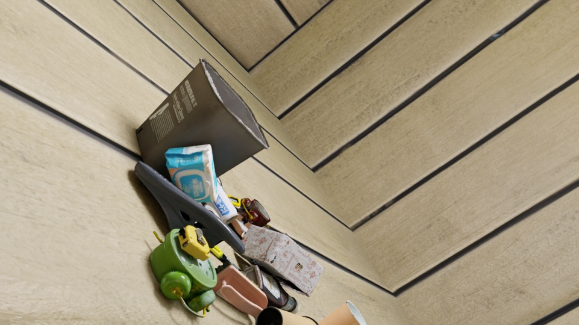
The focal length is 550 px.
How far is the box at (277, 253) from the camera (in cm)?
131.8
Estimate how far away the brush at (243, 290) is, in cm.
104.6
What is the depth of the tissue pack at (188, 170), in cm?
111.8
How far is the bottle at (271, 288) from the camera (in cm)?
123.2
